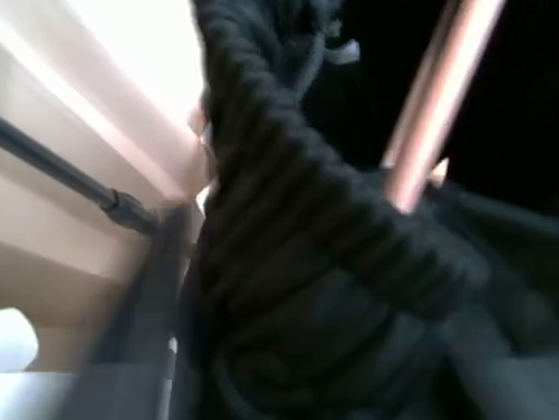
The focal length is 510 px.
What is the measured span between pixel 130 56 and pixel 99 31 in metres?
0.102

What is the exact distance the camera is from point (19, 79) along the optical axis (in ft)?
2.265

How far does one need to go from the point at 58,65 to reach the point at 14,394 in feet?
1.592

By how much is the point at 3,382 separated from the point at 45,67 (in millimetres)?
450

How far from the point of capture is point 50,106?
0.757 meters

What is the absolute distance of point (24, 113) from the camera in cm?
70.6

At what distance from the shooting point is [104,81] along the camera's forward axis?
89.7 centimetres

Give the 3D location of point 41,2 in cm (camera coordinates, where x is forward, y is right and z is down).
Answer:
(72.9, -34.8, -30.3)

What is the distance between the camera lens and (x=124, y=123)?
3.181 ft

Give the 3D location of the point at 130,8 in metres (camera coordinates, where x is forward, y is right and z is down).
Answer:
(0.963, -0.283, -0.384)

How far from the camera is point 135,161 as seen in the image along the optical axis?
1017 millimetres

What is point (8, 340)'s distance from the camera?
1.921ft

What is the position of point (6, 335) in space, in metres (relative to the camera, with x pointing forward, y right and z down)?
(0.585, -0.328, 0.151)

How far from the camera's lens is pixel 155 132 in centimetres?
108.7

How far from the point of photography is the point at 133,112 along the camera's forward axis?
0.998 metres
